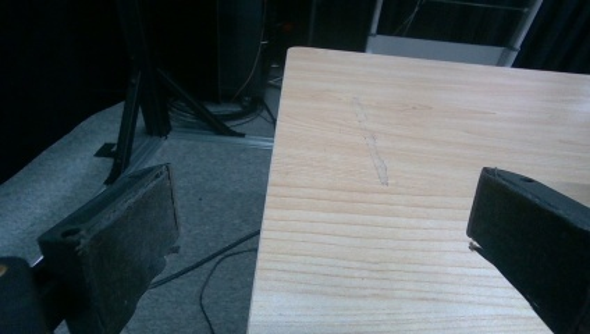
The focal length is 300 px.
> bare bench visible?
Yes.
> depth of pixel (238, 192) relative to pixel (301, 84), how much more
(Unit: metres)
0.72 m.
